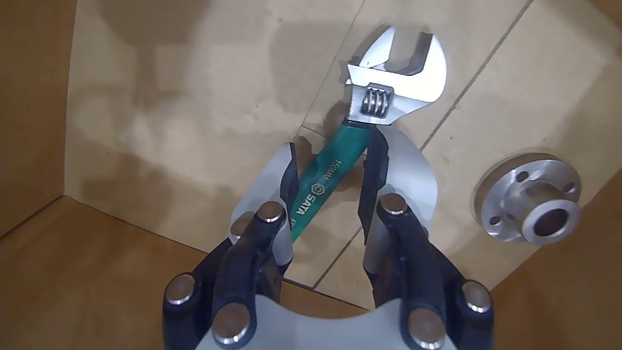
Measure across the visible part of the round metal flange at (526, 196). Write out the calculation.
Real size: about 4.8 cm
Opposite edges: (474, 189), (578, 203)
Apparent size = sqrt((578 - 474)^2 + (203 - 189)^2) = 105 px
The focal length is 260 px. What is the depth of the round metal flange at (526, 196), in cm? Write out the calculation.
Distance = focal length * real size / apparent size = 260 * 4.8 / 105 = 11.9 cm
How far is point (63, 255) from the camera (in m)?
0.14
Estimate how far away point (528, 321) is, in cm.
12.8
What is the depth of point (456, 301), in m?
0.06
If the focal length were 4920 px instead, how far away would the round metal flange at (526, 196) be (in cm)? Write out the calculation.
Distance = focal length * real size / apparent size = 4920 * 4.8 / 105 = 224.9 cm
